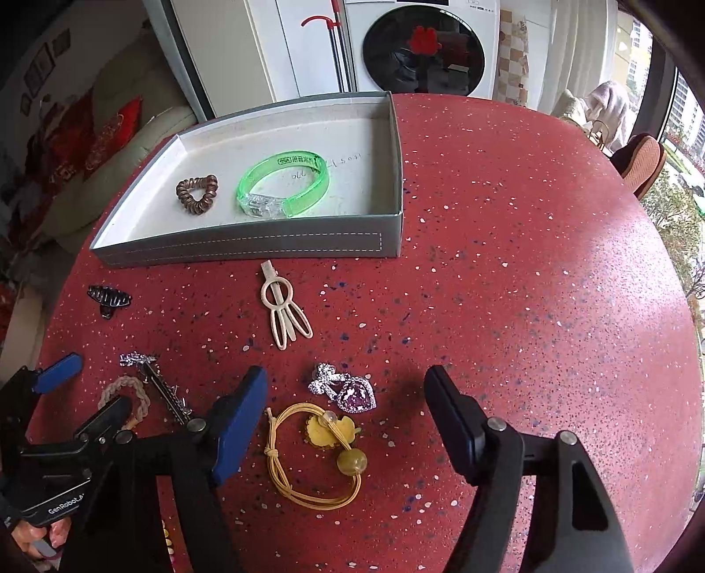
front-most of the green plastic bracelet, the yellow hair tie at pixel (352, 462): the yellow hair tie
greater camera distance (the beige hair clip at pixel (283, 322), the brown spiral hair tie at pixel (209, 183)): the brown spiral hair tie
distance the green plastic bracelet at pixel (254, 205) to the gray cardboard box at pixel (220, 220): 4 centimetres
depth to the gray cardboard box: 20 centimetres
